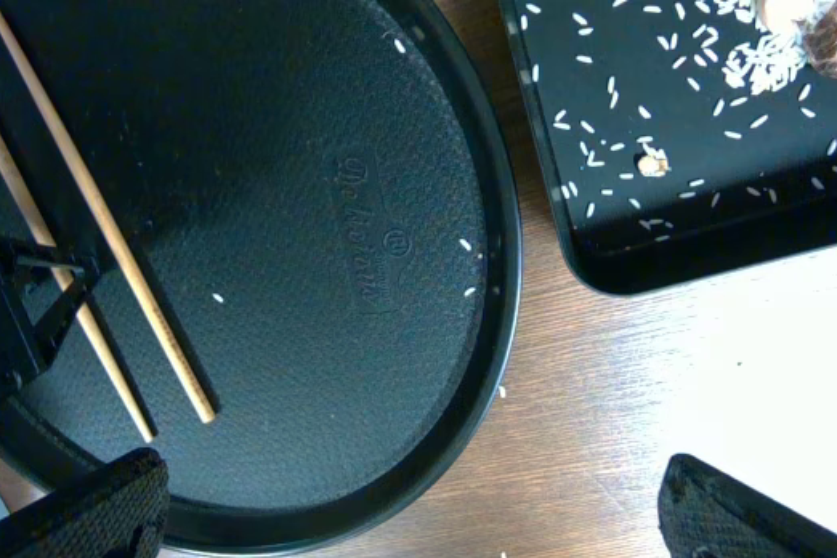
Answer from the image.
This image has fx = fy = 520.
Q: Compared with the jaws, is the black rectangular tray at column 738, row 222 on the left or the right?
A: right
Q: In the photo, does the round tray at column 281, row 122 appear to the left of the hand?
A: Yes
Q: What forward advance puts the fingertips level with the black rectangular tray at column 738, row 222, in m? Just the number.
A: 0.155
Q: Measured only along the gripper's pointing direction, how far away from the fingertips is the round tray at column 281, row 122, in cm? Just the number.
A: 19.4
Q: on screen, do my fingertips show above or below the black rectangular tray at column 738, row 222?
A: Below
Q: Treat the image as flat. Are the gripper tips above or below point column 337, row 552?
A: Above
